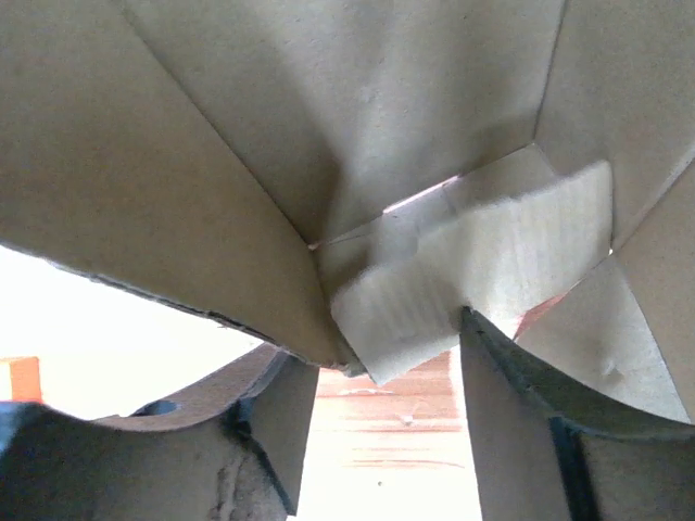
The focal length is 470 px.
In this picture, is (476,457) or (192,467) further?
(476,457)

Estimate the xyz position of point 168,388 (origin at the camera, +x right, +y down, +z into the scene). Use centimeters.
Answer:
(-6.3, 4.5, 17.2)

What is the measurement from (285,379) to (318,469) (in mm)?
82

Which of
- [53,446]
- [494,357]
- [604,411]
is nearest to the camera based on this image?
[53,446]

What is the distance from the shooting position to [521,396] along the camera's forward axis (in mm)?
80

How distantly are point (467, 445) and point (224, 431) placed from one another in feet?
0.40

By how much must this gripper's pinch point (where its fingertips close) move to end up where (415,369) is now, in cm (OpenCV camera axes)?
(1.1, 2.0, 1.8)

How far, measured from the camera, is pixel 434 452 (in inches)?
6.46

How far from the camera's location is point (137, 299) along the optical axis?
174 mm

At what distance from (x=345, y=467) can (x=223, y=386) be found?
9.6cm

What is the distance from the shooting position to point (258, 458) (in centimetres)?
8.4

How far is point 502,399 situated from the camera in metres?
0.09

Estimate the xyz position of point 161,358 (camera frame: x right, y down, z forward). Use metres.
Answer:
(-0.065, 0.035, 0.173)

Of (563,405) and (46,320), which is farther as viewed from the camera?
(46,320)

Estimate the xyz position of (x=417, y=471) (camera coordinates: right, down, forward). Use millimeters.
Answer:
(25, 75, 164)

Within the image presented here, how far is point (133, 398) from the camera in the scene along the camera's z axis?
0.567ft

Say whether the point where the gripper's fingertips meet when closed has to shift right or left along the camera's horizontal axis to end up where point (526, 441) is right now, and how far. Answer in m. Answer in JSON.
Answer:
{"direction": "right", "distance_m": 0.017}

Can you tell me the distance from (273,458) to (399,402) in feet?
0.27

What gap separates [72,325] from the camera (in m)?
0.17

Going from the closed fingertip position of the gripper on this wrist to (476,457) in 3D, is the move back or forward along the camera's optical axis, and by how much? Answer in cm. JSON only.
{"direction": "back", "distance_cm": 2.8}

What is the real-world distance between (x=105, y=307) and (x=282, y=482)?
107mm

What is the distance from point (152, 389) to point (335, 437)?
0.07 m

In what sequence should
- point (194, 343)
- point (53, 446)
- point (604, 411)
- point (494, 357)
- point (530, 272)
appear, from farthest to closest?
point (194, 343), point (530, 272), point (494, 357), point (604, 411), point (53, 446)

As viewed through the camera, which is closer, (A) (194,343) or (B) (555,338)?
(B) (555,338)

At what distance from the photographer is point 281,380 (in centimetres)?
9.9

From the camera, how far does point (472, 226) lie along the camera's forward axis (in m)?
0.13

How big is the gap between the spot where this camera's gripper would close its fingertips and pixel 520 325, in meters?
0.04
